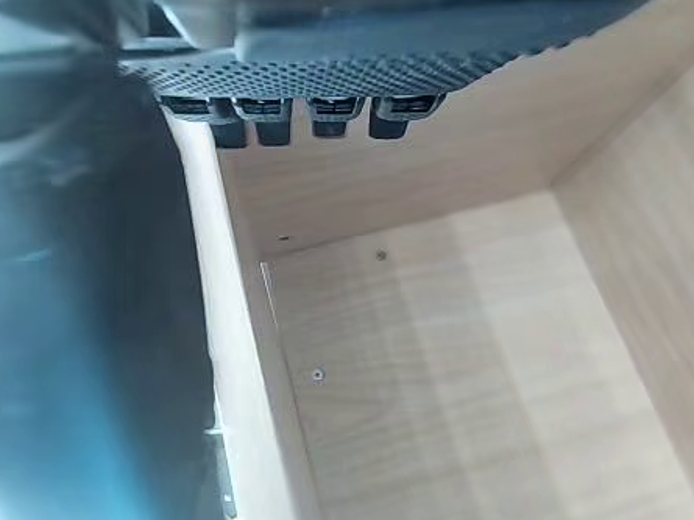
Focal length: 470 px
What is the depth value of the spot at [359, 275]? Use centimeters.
It's roughly 45.8 cm from the lens.
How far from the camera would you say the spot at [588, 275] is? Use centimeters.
Depth: 49.4 cm.
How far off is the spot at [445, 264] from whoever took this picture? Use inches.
18.7 in.
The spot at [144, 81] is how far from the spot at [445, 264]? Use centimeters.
Straight line: 43.6 cm.
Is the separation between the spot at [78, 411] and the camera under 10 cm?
yes
